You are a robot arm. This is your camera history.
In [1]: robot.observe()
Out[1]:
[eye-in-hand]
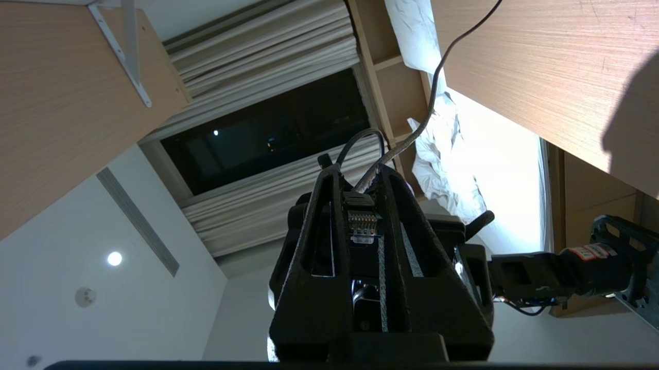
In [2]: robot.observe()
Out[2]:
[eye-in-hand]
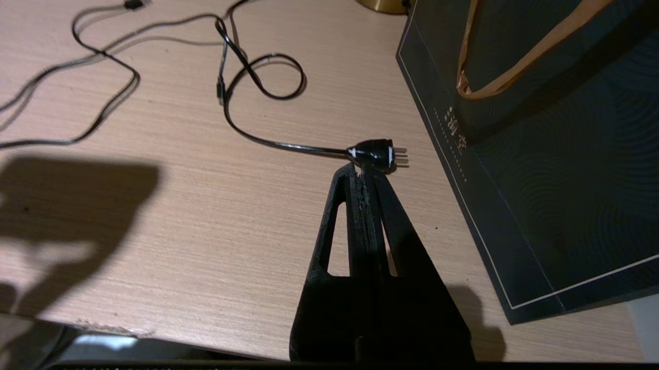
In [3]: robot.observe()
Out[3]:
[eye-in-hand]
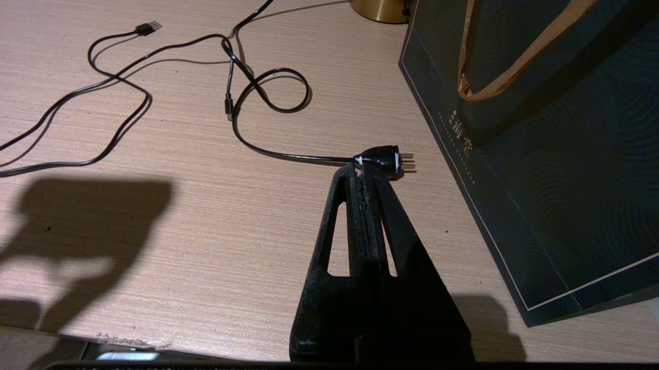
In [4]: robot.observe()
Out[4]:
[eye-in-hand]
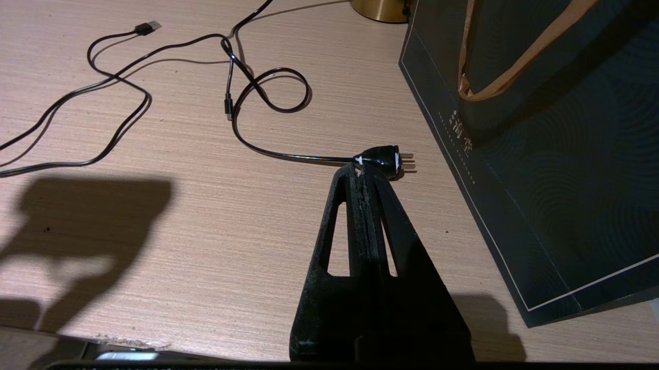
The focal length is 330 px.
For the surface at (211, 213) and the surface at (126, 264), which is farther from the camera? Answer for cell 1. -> the surface at (211, 213)
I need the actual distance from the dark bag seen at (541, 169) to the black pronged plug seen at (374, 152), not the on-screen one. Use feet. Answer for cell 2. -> ~0.5 ft
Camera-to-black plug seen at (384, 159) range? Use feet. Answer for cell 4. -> ~1.1 ft
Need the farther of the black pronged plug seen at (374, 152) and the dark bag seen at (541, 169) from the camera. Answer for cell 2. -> the black pronged plug
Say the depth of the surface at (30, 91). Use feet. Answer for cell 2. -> ~1.1 ft
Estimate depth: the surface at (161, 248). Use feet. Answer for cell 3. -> ~0.9 ft
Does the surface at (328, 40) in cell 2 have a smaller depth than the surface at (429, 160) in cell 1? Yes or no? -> yes
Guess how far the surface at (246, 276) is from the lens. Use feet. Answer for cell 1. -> ~10.0 ft
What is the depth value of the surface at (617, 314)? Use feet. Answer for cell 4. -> ~0.9 ft
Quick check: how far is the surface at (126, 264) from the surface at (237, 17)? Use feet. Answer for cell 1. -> ~5.7 ft
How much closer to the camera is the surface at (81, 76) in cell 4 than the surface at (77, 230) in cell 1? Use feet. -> 4.6 ft
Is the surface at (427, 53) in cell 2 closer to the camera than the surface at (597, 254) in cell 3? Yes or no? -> no
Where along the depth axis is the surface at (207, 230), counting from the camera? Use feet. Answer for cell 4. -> ~1.0 ft
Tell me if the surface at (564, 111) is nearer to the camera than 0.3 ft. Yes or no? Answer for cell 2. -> no
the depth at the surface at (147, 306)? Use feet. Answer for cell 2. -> ~0.8 ft
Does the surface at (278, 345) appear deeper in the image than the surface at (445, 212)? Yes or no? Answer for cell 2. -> no
